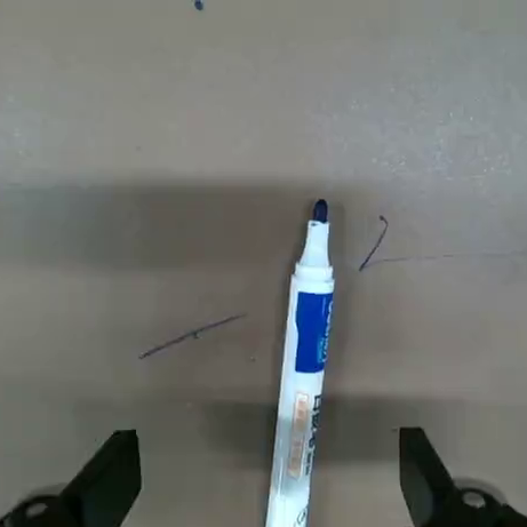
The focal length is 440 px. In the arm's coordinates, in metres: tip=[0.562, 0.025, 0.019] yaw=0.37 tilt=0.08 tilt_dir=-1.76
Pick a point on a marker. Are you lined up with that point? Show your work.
Marker: at (312, 280)
Where the gripper would land: (274, 424)
Gap right in the picture ≈ 0.014 m
Gap up in the picture ≈ 0.053 m
Picture right, in the arm's axes = (cos(yaw), sin(yaw)) = (cos(0.37), sin(0.37)) = (0.932, 0.362)
Picture up, in the arm's axes = (-sin(yaw), cos(yaw)) = (-0.362, 0.932)
Move = gap right × picture right + gap up × picture up = 0.014 × (0.932, 0.362) + 0.053 × (-0.362, 0.932) = (-0.006, 0.054) m
Target = tip + move = (0.562, 0.025) + (-0.006, 0.054) = (0.556, 0.079) m
Distance to move = √((-0.006)² + 0.054²) = 0.054 m
Lined up (within 0.02 m)? 0.054 ≥ 0.02, so no
